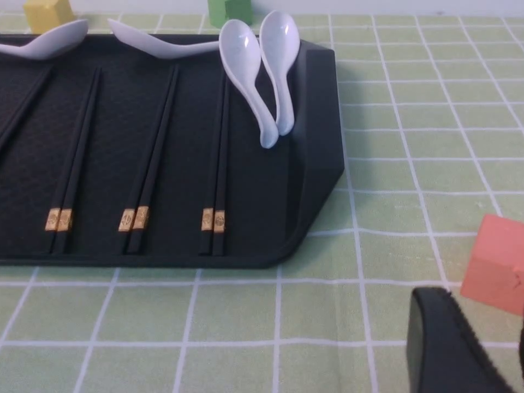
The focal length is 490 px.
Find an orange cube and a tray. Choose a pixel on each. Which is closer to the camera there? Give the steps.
Orange cube: pixel (505, 262), depth: about 26.7 cm
Tray: pixel (309, 164), depth: about 32.8 cm
Comparison: 26.7 < 32.8
Answer: orange cube
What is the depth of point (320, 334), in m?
0.272
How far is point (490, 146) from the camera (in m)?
0.401
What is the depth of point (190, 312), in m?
0.286
